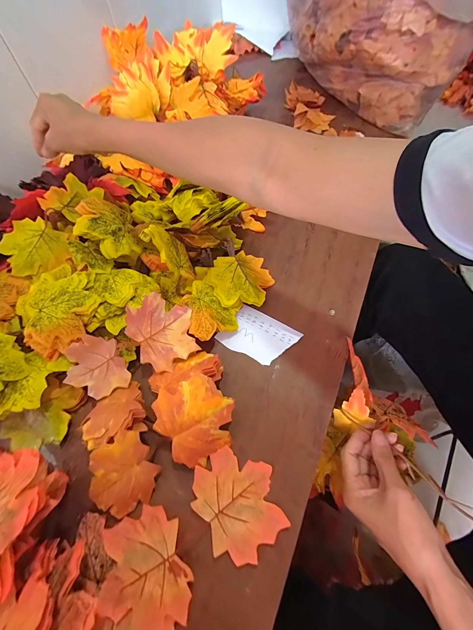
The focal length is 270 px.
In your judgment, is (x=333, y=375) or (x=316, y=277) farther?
(x=316, y=277)

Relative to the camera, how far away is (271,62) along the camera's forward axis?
0.799m

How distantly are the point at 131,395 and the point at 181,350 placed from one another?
0.075 meters

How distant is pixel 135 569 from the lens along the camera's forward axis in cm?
24.9

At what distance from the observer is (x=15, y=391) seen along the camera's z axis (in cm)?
30.4

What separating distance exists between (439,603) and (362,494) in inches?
3.34

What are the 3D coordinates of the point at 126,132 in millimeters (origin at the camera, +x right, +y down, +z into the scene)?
(-123, -204, 308)

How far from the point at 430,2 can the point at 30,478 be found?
0.845 metres

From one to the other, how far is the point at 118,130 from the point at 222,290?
0.720 ft

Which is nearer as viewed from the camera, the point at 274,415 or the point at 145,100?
the point at 274,415

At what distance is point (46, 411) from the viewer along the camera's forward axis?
0.323m

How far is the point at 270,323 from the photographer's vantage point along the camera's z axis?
37.3 cm

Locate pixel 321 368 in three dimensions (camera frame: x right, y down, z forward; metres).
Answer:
(0.106, 0.067, 0.343)

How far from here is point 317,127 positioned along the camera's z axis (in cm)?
60.5

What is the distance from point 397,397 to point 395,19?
2.309 feet

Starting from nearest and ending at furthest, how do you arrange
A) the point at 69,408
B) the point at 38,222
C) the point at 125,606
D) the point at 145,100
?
the point at 125,606, the point at 69,408, the point at 38,222, the point at 145,100

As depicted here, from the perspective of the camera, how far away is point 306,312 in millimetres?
376

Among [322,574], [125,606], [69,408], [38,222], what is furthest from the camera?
[322,574]

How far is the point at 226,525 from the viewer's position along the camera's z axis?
0.864ft

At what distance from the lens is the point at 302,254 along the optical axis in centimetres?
42.6

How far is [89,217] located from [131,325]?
0.161 metres

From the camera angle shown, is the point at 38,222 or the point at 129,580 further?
the point at 38,222

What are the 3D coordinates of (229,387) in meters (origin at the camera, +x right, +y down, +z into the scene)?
(-0.009, 0.088, 0.333)
